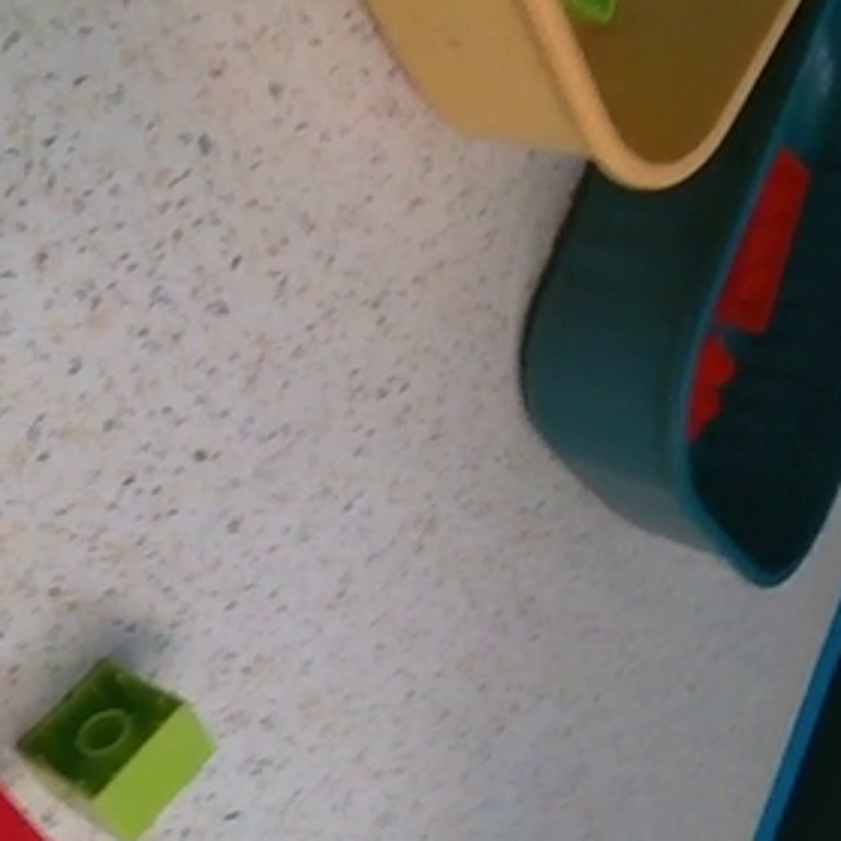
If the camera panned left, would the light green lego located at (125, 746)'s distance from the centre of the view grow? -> no
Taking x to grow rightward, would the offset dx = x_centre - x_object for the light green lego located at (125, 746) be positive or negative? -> positive
